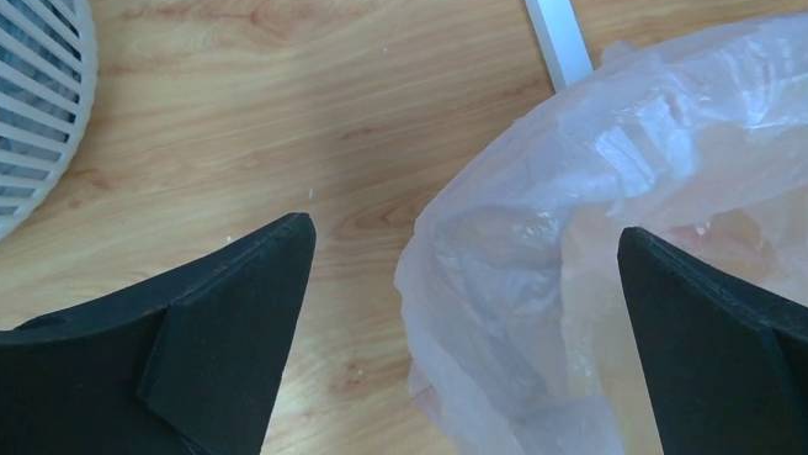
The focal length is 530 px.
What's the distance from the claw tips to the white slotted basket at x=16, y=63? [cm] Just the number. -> 24.6
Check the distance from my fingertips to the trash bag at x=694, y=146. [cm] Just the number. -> 7.7
